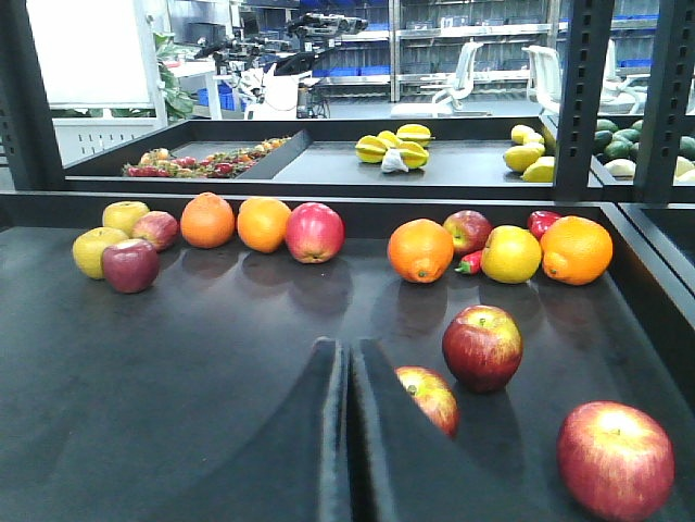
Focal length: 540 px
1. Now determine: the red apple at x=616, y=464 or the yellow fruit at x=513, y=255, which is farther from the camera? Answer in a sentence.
Comparing the red apple at x=616, y=464 with the yellow fruit at x=513, y=255, the object at greater depth is the yellow fruit.
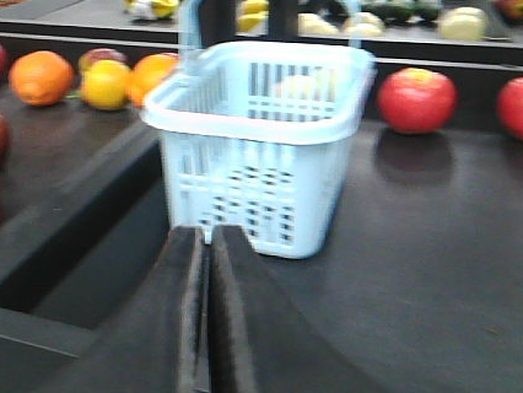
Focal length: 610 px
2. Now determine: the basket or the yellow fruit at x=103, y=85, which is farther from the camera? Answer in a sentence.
Comparing the basket with the yellow fruit at x=103, y=85, the object at greater depth is the yellow fruit.
